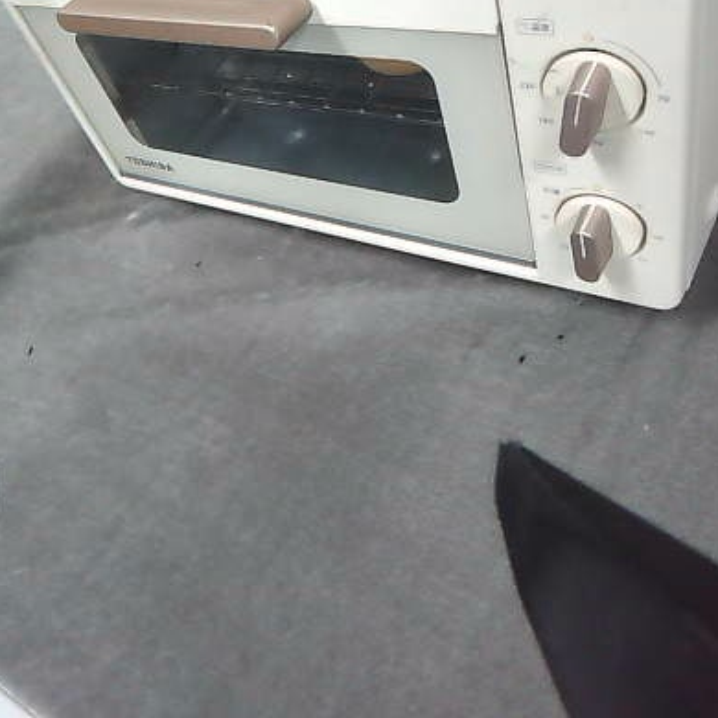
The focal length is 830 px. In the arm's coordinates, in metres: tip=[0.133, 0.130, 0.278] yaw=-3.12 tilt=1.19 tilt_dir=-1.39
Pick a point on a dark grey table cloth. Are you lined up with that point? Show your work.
Dark grey table cloth: at (247, 407)
Going straight down, the gripper lands: below the picture
Error right in the picture ≈ -0.097 m
Error up in the picture ≈ 0.205 m
Picture right, in the arm's axes = (cos(yaw), sin(yaw)) = (cos(-3.12), sin(-3.12)) = (-1.000, -0.022)
Picture up, in the arm's axes = (-sin(yaw), cos(yaw)) = (0.022, -1.000)
Move = error right * picture right + error up * picture up = -0.097 * (-1.000, -0.022) + 0.205 * (0.022, -1.000) = (0.102, -0.203) m
New position = tip + move = (0.133, 0.130) + (0.102, -0.203) = (0.235, -0.073) m
Length of the move = sqrt(0.102^2 + (-0.203)^2) = 0.227 m
Lined up (within 0.02 m)? 0.227 >= 0.02, so no
